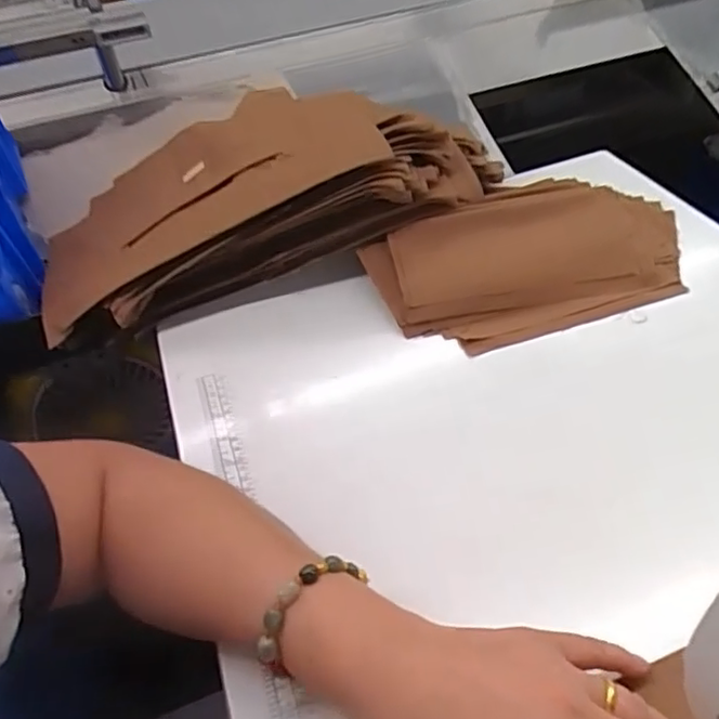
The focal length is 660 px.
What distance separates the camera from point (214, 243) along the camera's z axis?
1.893 ft

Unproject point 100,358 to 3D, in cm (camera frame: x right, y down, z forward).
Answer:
(-32.6, -0.1, 83.9)

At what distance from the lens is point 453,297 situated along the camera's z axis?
561 millimetres

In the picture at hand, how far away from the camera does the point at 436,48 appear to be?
3.050ft

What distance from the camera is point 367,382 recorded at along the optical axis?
56.2 centimetres

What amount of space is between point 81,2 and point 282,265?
1.161 metres

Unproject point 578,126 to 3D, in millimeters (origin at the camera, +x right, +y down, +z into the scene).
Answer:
(580, -617, 1730)

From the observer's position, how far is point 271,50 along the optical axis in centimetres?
93.7

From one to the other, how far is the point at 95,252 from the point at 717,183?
4.022 feet

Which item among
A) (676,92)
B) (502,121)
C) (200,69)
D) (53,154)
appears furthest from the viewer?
(502,121)

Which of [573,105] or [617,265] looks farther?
[573,105]

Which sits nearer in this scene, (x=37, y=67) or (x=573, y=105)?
(x=37, y=67)

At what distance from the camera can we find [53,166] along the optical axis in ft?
2.758

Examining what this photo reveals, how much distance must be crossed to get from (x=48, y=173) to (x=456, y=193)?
54.5cm

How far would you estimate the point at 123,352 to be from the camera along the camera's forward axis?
0.849m

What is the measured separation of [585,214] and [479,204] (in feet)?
0.313

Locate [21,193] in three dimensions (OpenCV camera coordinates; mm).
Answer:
(-412, -203, 812)

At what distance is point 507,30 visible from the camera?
3.242 feet

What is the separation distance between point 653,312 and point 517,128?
4.492 ft

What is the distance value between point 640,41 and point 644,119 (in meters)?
0.803

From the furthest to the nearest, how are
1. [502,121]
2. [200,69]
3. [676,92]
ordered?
[502,121]
[676,92]
[200,69]

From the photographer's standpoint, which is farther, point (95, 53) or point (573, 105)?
point (573, 105)

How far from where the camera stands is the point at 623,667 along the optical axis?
0.337 metres
